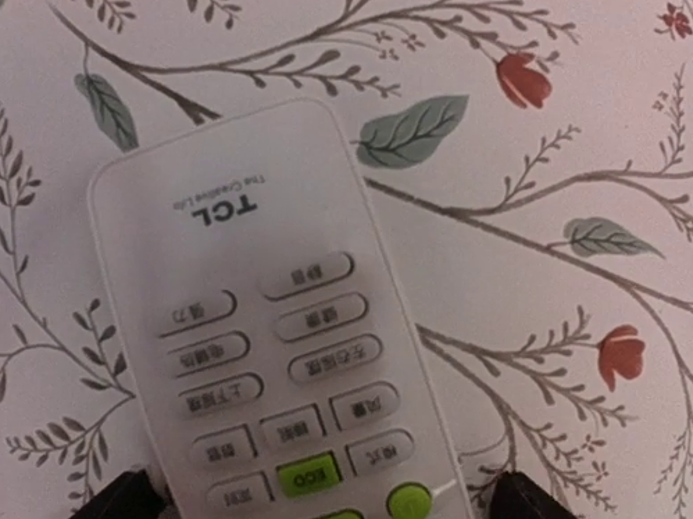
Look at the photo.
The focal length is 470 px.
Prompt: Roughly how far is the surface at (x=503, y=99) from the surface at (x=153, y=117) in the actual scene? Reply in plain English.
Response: It's about 8.7 cm.

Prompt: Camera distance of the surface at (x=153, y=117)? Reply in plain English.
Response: Approximately 10.6 cm.

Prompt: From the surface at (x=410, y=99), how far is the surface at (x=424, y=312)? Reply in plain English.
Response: My estimate is 5.1 cm.

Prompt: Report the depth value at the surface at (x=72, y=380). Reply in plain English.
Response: Depth: 9.6 cm.

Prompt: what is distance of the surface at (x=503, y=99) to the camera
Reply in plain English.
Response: Depth: 11.1 cm.

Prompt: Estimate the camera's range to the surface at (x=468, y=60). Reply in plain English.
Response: Somewhere near 11.2 cm.

